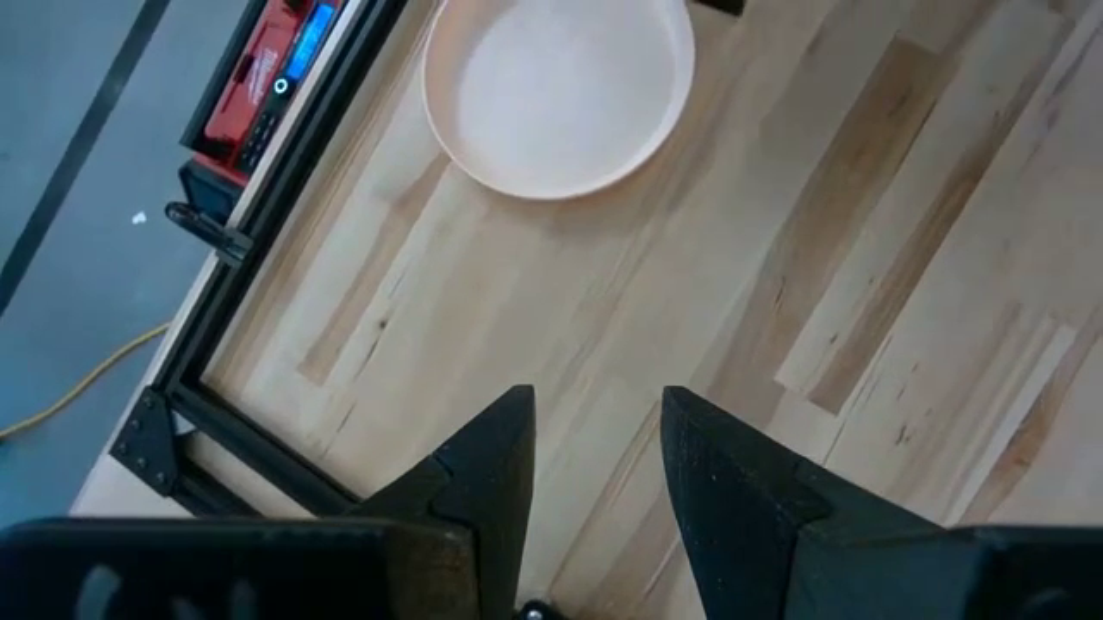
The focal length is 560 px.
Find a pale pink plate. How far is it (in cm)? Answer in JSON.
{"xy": [559, 86], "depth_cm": 39.3}
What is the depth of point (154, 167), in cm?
147.1
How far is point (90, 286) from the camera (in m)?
1.49
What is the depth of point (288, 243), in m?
0.42
